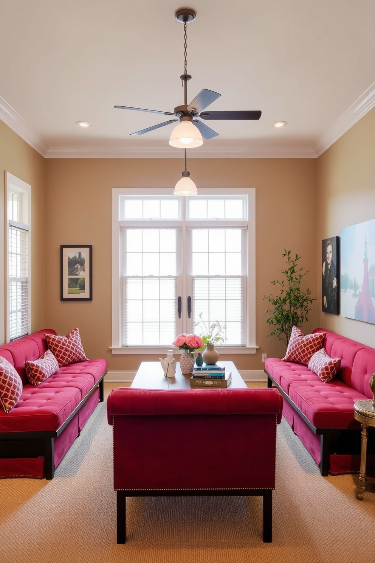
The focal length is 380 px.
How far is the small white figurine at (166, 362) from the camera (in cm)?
352.7
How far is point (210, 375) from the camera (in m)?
3.072
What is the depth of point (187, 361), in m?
3.588
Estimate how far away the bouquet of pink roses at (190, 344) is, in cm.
346.7
